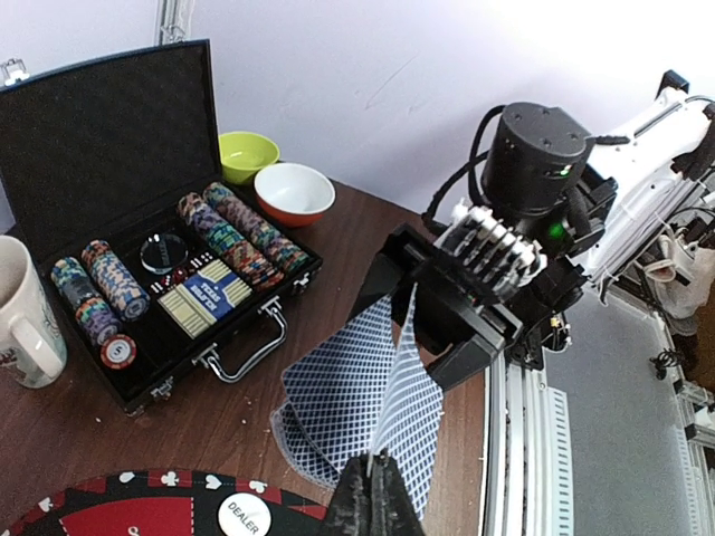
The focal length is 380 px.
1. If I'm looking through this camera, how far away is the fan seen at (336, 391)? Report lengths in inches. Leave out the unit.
6.6
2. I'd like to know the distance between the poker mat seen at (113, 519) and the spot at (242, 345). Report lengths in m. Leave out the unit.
0.232
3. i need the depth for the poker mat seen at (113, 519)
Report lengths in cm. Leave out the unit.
23.2
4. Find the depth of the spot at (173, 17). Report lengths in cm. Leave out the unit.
51.2
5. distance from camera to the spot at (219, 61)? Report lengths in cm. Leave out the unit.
59.0
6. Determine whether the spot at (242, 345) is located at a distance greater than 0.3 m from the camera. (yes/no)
yes
